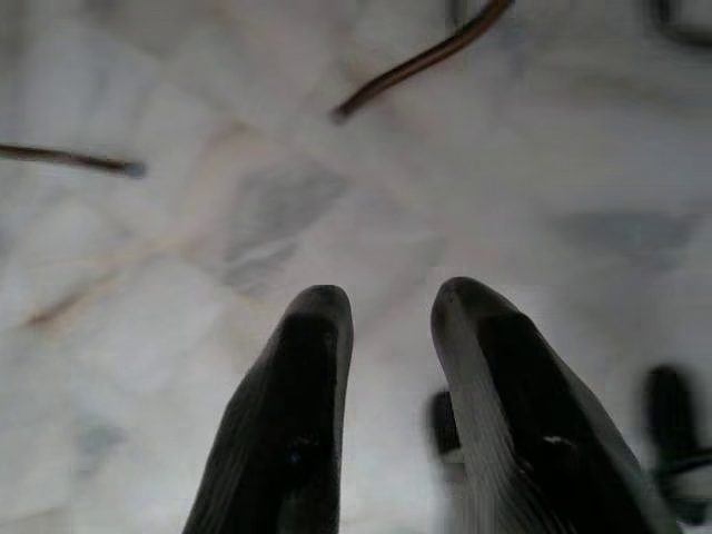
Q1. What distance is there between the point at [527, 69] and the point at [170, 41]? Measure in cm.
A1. 66.7

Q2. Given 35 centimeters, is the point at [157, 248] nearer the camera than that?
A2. No

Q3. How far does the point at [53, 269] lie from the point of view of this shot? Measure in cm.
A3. 82.1

